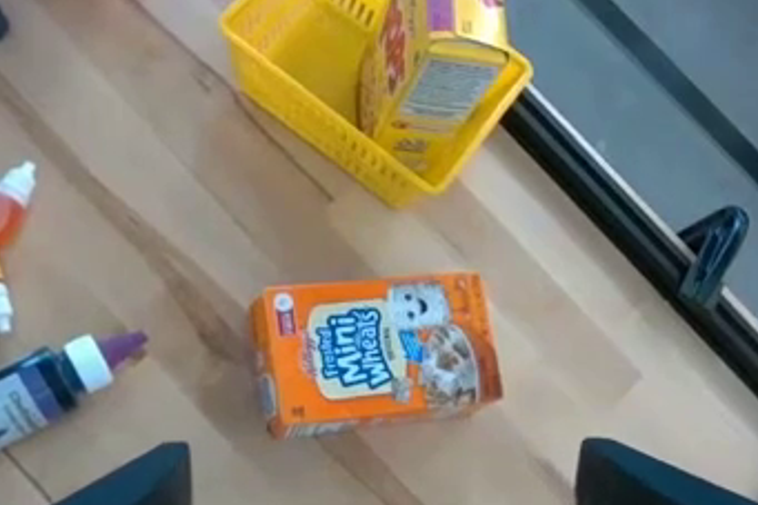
### From the yellow basket seen at 301,25, is the gripper toward the left or right edge of the image?
A: left
B: right
B

### After a forward step of 400 millimetres, would the gripper's fingertips sit beyond the yellow box seen at 439,52?
A: Yes
B: No
A

### Is the end effector positioned to the left of the yellow box seen at 439,52?
A: No
B: Yes
B

### The yellow box seen at 439,52 won't move. To reach it, does the orange box seen at 374,345 go up or down in the image?
A: up
B: down
A

### In screen terms, is the orange box seen at 374,345 up or down from the yellow basket seen at 301,25?
A: down
B: up
A

